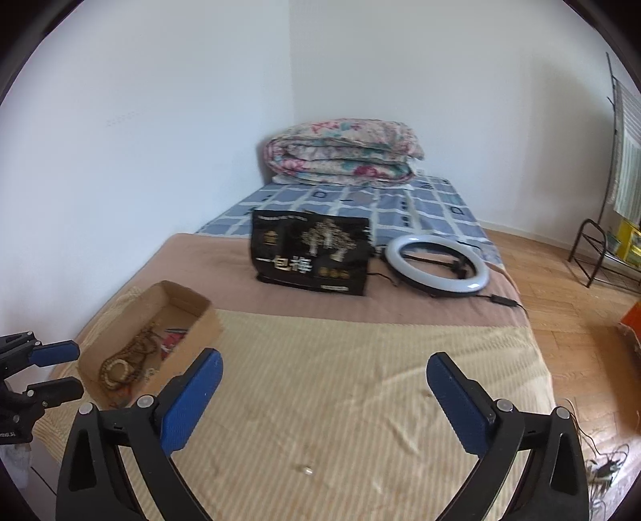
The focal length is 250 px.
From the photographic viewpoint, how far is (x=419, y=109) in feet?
3.806

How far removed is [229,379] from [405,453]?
263 millimetres

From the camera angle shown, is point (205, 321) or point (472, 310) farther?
point (472, 310)

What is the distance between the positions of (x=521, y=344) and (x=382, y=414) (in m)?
0.291

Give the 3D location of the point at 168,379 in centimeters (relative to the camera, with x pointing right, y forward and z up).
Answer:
(-22.1, 28.3, -14.5)

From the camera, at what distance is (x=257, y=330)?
15.93 inches

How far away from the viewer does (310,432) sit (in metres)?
0.263

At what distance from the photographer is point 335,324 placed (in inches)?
16.11

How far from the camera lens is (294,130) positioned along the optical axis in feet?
3.301

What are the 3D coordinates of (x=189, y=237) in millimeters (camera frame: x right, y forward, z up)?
(-413, 685, 129)

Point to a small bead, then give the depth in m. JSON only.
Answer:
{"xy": [307, 469], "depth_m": 0.224}

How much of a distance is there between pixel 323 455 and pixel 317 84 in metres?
1.740

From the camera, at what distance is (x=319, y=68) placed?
3.724ft

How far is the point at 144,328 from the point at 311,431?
37.4cm

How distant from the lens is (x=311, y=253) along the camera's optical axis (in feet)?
1.506

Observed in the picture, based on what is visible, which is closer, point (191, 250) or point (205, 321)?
point (205, 321)

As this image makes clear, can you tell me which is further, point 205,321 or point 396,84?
point 396,84

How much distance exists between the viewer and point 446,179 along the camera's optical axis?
1.311 metres
